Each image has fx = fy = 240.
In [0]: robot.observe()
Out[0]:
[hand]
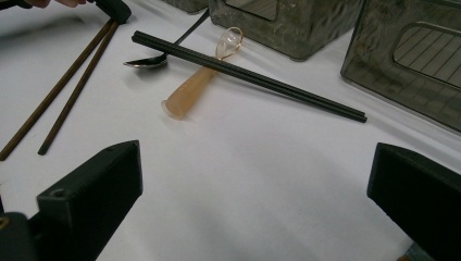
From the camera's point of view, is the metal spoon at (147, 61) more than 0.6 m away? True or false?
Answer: False.
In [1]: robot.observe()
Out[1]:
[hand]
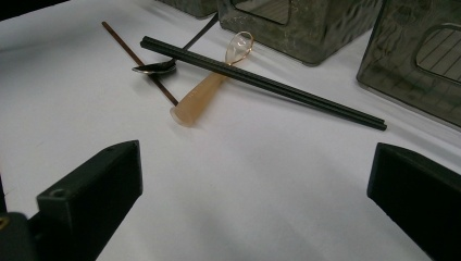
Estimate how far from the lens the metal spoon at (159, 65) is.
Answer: 0.243 m.
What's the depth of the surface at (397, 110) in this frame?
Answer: 0.180 m.
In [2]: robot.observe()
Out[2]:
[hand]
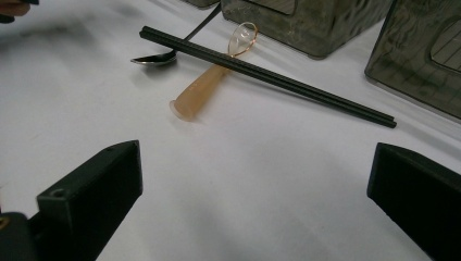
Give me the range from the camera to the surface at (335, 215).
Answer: 0.128 m.
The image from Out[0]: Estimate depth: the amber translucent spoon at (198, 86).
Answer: 0.213 m.
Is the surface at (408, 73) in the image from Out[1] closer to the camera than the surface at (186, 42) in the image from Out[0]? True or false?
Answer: True.
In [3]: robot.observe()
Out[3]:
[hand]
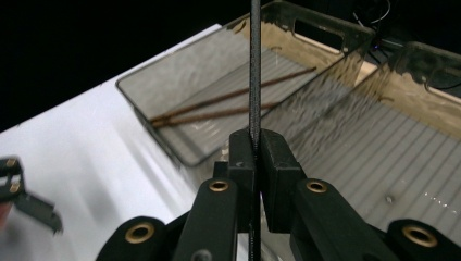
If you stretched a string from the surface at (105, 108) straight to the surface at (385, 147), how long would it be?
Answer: 0.370 m.
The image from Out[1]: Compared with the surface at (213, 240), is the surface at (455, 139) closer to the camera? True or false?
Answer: False.
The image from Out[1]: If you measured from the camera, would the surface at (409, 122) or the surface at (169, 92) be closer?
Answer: The surface at (409, 122).
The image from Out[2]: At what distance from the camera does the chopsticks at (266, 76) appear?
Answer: 0.195 m.
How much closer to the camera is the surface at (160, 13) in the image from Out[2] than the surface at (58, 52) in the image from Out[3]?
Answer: 0.167 m.
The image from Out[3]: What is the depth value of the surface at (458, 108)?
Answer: 0.247 m.
